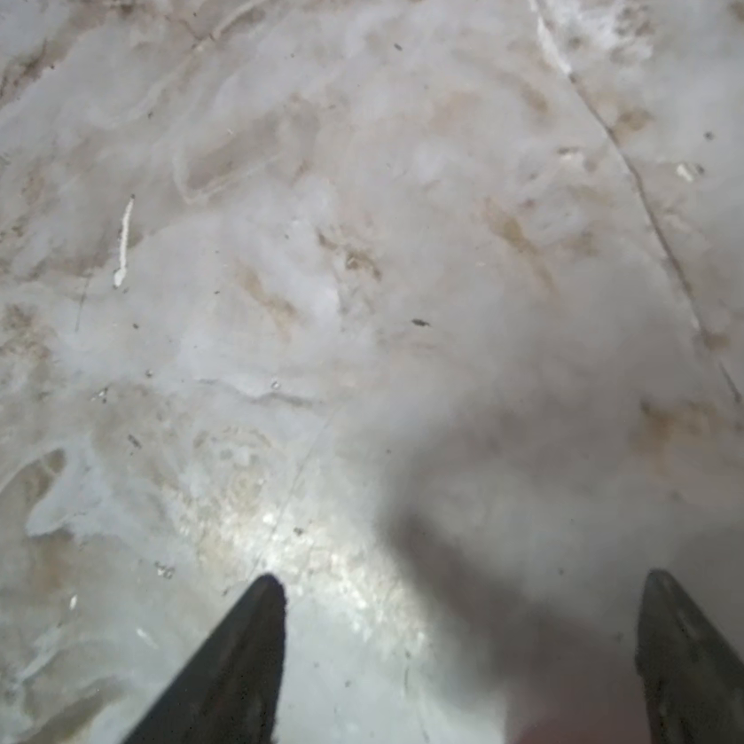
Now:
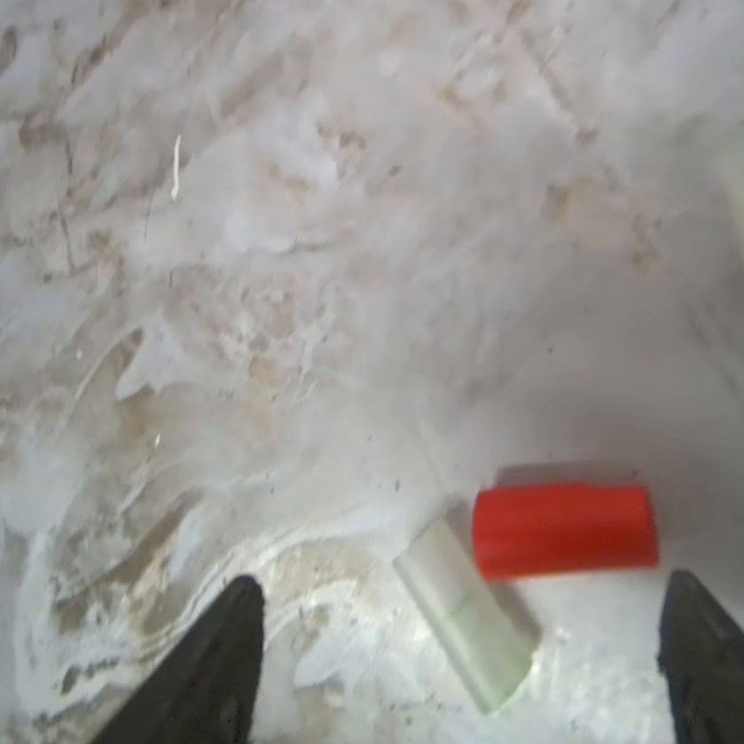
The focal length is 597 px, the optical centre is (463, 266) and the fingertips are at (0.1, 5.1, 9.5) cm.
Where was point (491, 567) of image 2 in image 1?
out of view
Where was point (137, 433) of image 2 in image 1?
[48, 585]
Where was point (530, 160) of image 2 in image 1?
[620, 354]
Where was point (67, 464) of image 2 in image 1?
out of view
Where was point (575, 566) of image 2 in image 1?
out of view
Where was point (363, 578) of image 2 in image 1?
out of view
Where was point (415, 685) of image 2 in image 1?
out of view
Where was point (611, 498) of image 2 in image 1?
out of view
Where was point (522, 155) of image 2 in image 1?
[609, 345]
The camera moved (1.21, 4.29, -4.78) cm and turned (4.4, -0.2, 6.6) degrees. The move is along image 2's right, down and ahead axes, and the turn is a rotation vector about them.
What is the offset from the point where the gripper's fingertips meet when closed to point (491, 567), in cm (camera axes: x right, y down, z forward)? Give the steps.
Match in image 1: out of view, so can't triangulate
Depth ≈ 13.0 cm
Right of the camera ≈ 0.6 cm
Down from the camera ≈ 6.1 cm
Offset = (right, down, depth) − fingertips = (0.6, 6.1, 13.0) − (0.1, 5.1, 9.5) = (0.5, 1.0, 3.5) cm
If I closed now, would that point be between the fingertips? no
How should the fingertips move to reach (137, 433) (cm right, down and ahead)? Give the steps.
Match in image 1: (48, 585)
Lens distortion: small
Without the rotation = (48, 585) rotated by (-4.4, 0.2, -6.6) degrees = (75, 694)
Parallax in y = 694 − 433 = 261 px
Pixels from centre = 694 − 266 = 428 px
Depth = (focal length × move down − pixels from centre × move ahead) ÷ parallax = (597 × 4.29 − 428 × (-4.78)) ÷ 261 = (2561.13 − (-2045.84)) ÷ 261 = 4606.97 ÷ 261 = 17.7 cm
Right of the camera ≈ -9.7 cm
Down from the camera ≈ 4.6 cm
Offset = (right, down, depth) − fingertips = (-9.7, 4.6, 17.7) − (0.1, 5.1, 9.5) = (-9.8, -0.5, 8.2) cm
If I closed now, would that point be between the fingertips? no
